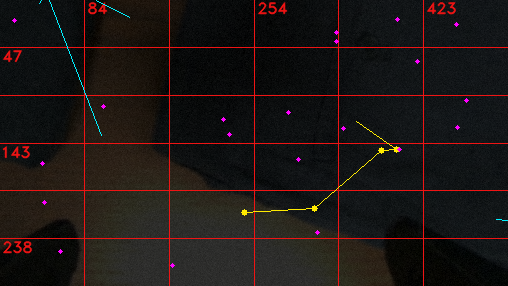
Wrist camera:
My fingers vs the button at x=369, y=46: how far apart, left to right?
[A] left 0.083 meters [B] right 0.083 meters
[B] right 0.083 meters
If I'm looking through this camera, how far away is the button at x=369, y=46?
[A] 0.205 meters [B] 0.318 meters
[A] 0.205 meters
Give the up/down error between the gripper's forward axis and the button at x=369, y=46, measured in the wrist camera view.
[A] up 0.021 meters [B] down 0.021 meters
[A] up 0.021 meters
